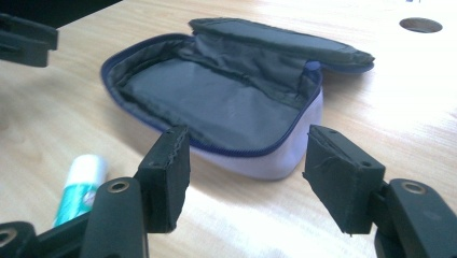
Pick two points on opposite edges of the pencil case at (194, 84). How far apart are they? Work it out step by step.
Physical span ≈ 21.6 cm
Opposite edges: (106, 62), (320, 116)
Apparent span = √((320 - 106)² + (116 - 62)²) = 221 px
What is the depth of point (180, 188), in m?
0.08
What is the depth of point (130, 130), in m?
0.23
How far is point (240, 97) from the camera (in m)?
0.24
